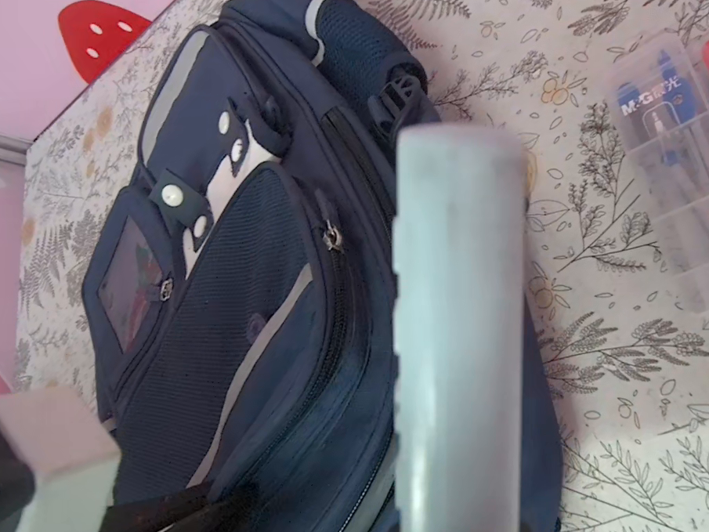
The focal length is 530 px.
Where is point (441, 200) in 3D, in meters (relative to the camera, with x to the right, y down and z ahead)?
(0.010, -0.007, 0.058)

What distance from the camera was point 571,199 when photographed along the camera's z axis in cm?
26.7

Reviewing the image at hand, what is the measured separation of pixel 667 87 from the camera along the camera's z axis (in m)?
0.237

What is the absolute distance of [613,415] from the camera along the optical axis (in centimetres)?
23.8

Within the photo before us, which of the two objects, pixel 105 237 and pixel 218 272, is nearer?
pixel 218 272

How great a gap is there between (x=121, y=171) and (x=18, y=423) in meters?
0.547

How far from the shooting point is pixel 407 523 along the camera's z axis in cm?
6.5

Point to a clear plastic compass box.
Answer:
(687, 187)

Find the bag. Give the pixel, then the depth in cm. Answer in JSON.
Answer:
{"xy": [256, 285], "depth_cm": 29.5}

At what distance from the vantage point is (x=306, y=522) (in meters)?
0.230

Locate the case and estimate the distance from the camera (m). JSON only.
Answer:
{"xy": [456, 285], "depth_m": 0.059}

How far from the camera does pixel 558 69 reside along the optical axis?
0.282 meters

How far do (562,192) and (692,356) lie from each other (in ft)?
0.337

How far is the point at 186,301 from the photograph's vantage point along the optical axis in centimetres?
33.8

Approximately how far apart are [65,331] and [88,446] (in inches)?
23.77

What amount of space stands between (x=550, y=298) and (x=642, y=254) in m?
0.053

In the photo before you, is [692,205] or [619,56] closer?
[692,205]

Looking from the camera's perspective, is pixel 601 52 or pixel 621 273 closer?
pixel 621 273

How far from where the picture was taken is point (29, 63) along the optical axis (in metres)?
0.757

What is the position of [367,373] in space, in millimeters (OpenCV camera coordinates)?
(7, 41, 220)
